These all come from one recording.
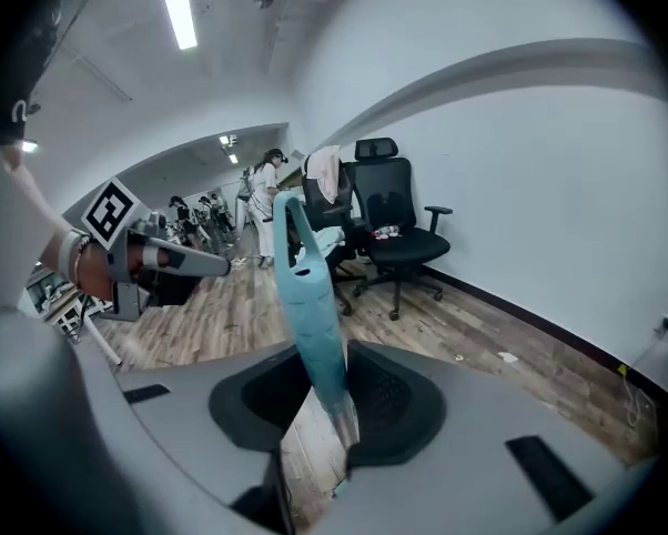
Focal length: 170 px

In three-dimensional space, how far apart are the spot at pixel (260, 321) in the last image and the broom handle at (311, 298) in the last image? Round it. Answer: 5 feet
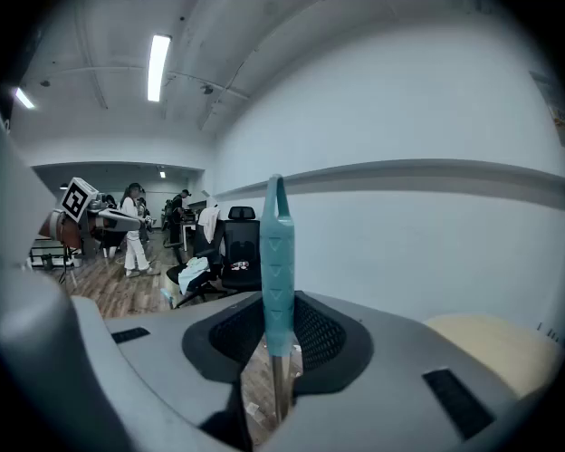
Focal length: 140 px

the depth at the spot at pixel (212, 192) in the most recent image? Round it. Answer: 10 feet
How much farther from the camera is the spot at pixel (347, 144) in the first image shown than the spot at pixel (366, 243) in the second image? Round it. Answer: 3 feet
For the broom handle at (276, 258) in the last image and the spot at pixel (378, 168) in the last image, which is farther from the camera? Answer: The spot at pixel (378, 168) in the last image
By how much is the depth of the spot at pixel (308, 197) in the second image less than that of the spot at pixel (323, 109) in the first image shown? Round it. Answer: 1 foot
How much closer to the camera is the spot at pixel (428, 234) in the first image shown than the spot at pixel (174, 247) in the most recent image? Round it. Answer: 1 foot
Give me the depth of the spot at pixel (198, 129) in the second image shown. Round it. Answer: 9 feet
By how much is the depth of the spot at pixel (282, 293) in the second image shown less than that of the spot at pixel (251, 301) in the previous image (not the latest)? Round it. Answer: 5 feet
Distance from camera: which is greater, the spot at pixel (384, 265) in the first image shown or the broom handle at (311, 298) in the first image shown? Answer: The spot at pixel (384, 265) in the first image shown
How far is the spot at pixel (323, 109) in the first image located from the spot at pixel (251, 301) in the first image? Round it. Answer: 8 feet
